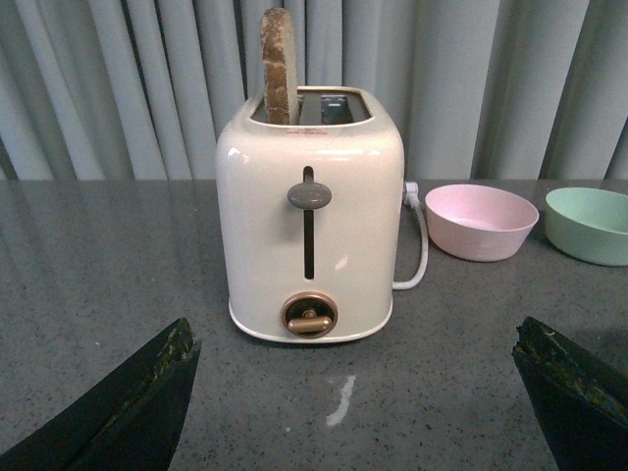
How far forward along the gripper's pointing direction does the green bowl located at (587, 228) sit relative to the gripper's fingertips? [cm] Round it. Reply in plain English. Looks like 26 centimeters.
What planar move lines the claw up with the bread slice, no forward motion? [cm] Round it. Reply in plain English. Needs 3 centimeters left and 6 centimeters up to point at the bread slice.
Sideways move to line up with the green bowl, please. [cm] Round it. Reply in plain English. About 26 centimeters right.
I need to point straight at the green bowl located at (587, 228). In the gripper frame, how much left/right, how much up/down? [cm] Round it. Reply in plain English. To line the gripper up with the green bowl located at (587, 228) in its own frame, it should move 26 centimeters right and 11 centimeters down.
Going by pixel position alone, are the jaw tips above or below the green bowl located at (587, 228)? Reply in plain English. The jaw tips appear below the green bowl located at (587, 228) in the camera image.
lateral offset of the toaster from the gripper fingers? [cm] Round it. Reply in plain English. From here, 1 centimeter left.
